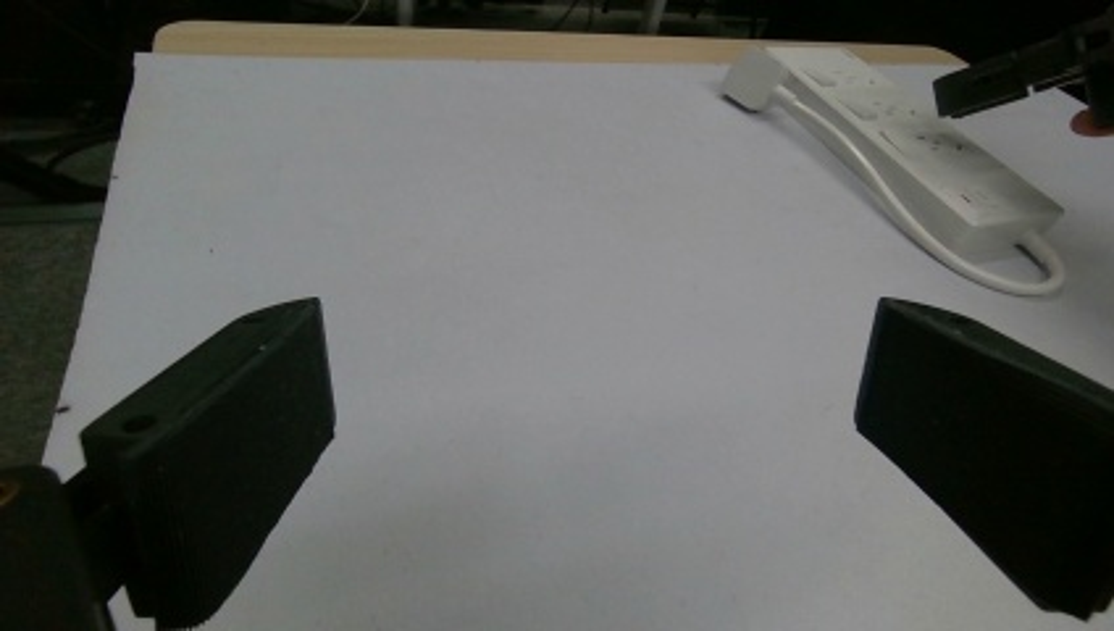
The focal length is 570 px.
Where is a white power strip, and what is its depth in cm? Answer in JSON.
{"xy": [965, 206], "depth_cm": 32.3}
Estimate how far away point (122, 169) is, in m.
0.25
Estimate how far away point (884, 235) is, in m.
0.33
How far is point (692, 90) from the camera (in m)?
0.41
